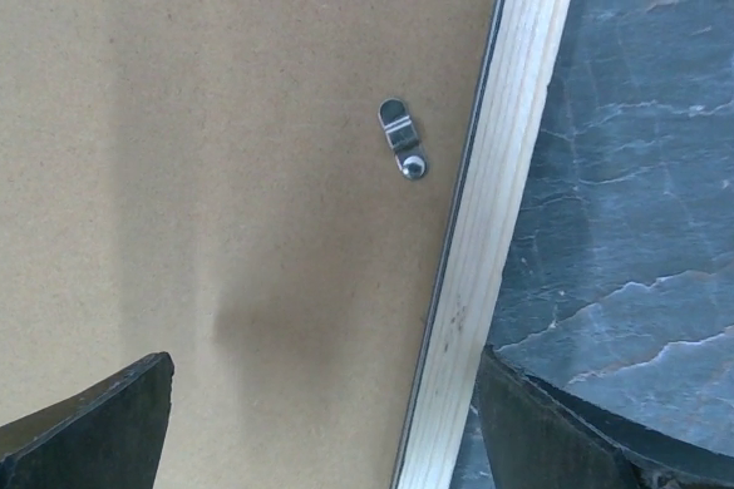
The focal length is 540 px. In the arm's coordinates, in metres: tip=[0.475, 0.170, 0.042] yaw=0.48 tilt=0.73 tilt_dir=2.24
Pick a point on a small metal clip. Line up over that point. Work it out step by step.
Small metal clip: at (402, 134)
Spot straight below the gripper: (336, 340)
Error right in the picture ≈ 0.019 m
Error up in the picture ≈ 0.063 m
Picture right, in the arm's axes = (cos(yaw), sin(yaw)) = (cos(0.48), sin(0.48)) = (0.887, 0.462)
Picture up, in the arm's axes = (-sin(yaw), cos(yaw)) = (-0.462, 0.887)
Move = error right × picture right + error up × picture up = 0.019 × (0.887, 0.462) + 0.063 × (-0.462, 0.887) = (-0.012, 0.065) m
New position = tip + move = (0.475, 0.170) + (-0.012, 0.065) = (0.463, 0.235) m
Length of the move = √((-0.012)² + 0.065²) = 0.066 m
Already lined up (within 0.02 m)? 0.066 ≥ 0.02, so no
